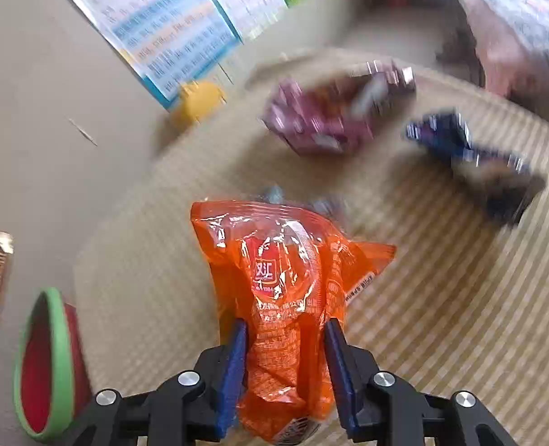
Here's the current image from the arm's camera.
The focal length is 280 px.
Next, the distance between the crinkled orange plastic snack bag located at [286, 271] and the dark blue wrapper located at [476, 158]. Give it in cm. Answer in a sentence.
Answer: Taking depth into account, the crinkled orange plastic snack bag located at [286, 271] and the dark blue wrapper located at [476, 158] are 14.8 centimetres apart.
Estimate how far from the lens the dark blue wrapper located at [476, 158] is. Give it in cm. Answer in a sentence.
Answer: The range from the camera to the dark blue wrapper located at [476, 158] is 14.7 centimetres.
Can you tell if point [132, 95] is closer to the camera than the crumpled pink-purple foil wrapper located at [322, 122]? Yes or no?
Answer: no
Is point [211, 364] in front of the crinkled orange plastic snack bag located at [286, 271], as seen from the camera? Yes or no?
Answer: yes
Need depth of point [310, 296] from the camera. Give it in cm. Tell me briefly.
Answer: Point [310, 296] is at a depth of 11.7 centimetres.
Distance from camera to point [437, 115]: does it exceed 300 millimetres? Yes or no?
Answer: no
